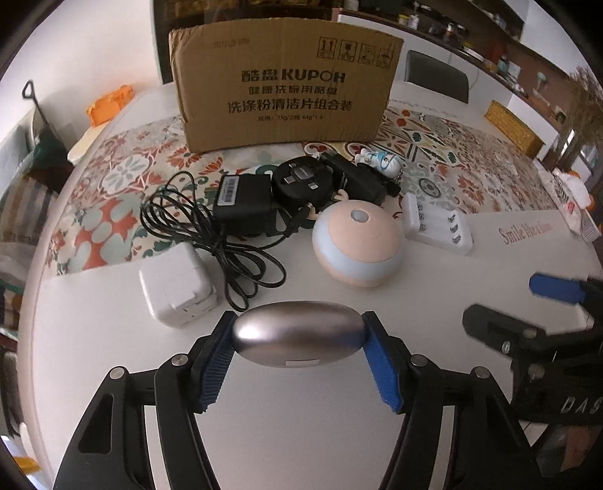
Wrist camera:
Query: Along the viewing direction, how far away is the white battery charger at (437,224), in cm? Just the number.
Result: 20.0
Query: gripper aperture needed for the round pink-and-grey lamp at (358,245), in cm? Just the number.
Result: 6.7
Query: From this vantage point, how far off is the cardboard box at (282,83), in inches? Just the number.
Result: 7.0
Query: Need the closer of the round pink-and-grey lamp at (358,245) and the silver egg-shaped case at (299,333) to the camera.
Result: silver egg-shaped case
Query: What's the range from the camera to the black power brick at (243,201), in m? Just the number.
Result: 0.156
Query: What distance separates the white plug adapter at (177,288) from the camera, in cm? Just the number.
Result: 12.5
